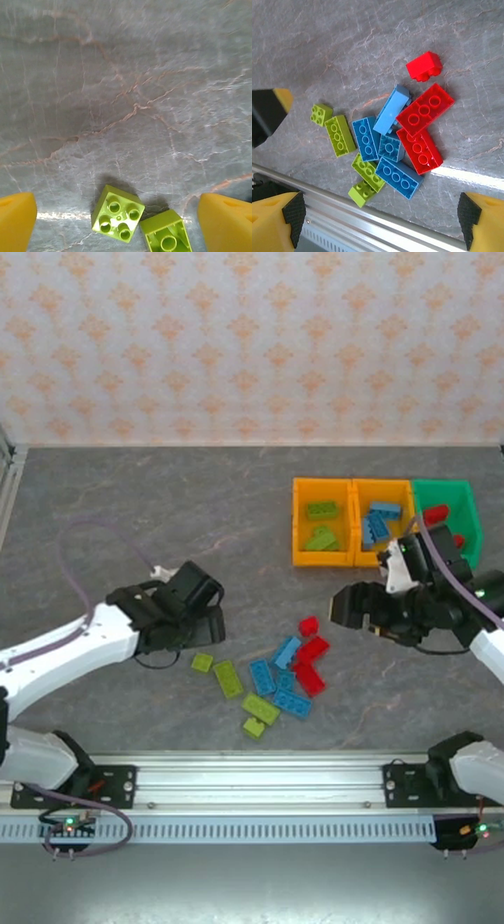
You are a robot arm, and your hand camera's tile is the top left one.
the small lime lego near (117, 213) vertical displacement from gripper boresight, wrist camera = 5 cm down
forward distance from the fingertips along the tool axis to the small lime lego near (117, 213) = 4 cm
